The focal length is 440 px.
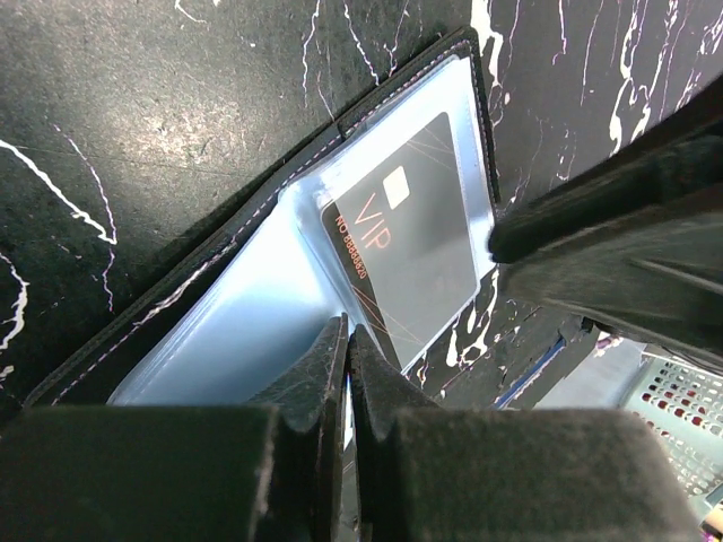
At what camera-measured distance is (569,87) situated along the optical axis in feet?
0.675

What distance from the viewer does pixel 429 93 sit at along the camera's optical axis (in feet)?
0.440

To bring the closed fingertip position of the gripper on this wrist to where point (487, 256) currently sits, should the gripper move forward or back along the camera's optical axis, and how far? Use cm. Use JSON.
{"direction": "forward", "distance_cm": 4.6}

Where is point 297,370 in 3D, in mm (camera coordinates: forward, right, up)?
(99, -12, -22)

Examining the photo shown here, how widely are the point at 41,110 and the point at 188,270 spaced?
0.044m

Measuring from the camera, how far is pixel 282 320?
0.127 m

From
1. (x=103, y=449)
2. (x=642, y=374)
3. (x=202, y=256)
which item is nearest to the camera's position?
(x=103, y=449)

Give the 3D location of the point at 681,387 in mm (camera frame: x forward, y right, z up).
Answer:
(693, 520, -180)

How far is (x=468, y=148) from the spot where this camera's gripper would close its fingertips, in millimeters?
76

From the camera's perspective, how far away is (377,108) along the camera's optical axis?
5.04 inches

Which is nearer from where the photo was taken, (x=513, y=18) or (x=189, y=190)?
(x=189, y=190)

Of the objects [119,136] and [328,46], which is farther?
[328,46]

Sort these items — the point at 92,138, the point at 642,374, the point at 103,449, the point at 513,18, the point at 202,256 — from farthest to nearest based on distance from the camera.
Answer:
the point at 642,374, the point at 513,18, the point at 202,256, the point at 92,138, the point at 103,449

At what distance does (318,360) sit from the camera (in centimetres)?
10.6

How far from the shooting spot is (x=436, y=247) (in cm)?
16.2

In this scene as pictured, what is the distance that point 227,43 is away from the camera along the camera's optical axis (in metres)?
0.096

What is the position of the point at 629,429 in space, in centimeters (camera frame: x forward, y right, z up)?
(3.3, 2.1, -1.2)

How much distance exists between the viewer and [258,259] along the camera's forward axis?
11.6cm

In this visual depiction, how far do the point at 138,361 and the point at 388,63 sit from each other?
10.6 centimetres

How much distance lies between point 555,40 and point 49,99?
18.5 cm

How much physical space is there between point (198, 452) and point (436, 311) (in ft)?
0.503

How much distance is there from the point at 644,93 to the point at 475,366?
0.200m

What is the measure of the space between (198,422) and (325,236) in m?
0.092

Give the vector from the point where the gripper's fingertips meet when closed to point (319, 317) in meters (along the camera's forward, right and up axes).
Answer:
(-0.012, -0.009, 0.005)

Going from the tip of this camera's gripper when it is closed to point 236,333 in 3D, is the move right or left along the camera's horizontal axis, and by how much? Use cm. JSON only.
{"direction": "left", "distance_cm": 2.9}

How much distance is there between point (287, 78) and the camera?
109 millimetres

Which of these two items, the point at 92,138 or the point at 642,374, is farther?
the point at 642,374
